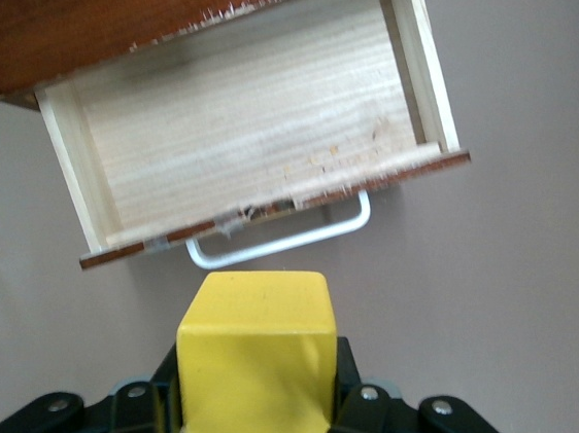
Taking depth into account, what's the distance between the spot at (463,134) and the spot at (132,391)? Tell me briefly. Looks like 47.3 cm.
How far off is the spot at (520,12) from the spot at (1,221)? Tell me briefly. Straight line: 70.4 cm.
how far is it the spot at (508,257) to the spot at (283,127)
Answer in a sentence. My estimate is 33.1 cm.
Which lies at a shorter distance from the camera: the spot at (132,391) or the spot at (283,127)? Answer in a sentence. The nearer one is the spot at (132,391).
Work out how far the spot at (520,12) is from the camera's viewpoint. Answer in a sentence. The spot at (520,12) sits about 46.7 cm away.
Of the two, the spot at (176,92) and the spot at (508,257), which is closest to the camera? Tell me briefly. Closer: the spot at (176,92)
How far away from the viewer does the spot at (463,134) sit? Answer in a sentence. It's roughly 48.2 cm from the lens.
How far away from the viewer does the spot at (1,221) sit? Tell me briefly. Estimated at 52.3 cm.
